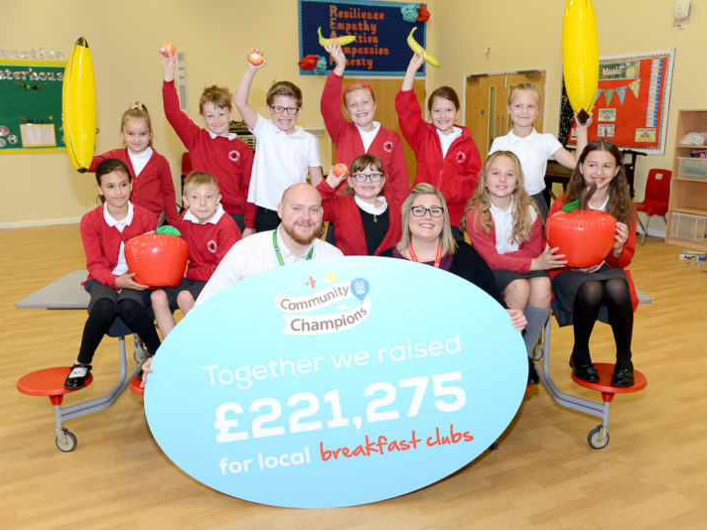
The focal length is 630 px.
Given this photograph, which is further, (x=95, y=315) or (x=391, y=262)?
(x=95, y=315)

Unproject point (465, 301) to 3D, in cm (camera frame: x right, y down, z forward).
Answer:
(37, 12, 210)

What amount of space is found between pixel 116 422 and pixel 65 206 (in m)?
6.44

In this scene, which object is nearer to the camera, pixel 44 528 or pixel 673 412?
pixel 44 528

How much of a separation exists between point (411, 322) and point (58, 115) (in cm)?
770

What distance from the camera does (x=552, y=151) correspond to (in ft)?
11.2

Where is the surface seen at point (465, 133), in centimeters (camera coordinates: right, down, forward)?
(61, -72, 346)

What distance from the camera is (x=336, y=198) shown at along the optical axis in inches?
122

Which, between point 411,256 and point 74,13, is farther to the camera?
point 74,13

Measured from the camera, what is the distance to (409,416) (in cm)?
213

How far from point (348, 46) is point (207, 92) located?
6.67 m

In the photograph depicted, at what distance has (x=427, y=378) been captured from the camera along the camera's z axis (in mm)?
2112

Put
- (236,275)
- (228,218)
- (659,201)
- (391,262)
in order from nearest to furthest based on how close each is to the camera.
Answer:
(391,262) → (236,275) → (228,218) → (659,201)

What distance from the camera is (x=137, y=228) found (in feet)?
9.57

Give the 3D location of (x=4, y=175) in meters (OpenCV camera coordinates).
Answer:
(-4.50, -1.16, 8.06)

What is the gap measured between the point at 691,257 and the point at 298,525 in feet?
17.3

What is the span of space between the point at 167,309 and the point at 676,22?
644 centimetres

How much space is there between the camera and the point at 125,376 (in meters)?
2.99

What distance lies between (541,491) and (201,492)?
1.25 metres

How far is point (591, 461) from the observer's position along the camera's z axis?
251 cm

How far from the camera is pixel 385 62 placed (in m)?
10.1

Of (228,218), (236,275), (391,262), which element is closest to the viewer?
(391,262)

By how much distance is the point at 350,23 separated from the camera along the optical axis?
9.71 metres
